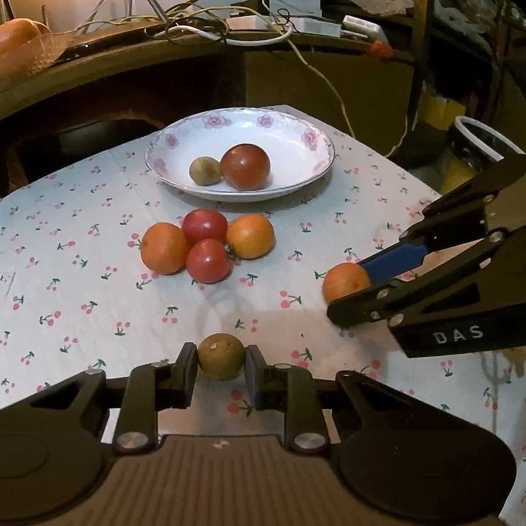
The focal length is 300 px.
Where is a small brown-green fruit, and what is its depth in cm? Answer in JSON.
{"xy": [221, 356], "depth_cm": 14.3}
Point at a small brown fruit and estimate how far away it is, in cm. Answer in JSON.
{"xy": [204, 170], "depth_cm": 25.2}
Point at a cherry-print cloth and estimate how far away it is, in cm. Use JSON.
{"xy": [36, 304], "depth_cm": 20.4}
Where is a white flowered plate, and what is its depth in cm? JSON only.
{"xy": [299, 134], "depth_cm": 29.8}
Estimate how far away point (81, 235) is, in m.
0.25
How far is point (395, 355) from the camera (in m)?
0.16
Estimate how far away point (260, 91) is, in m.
0.39
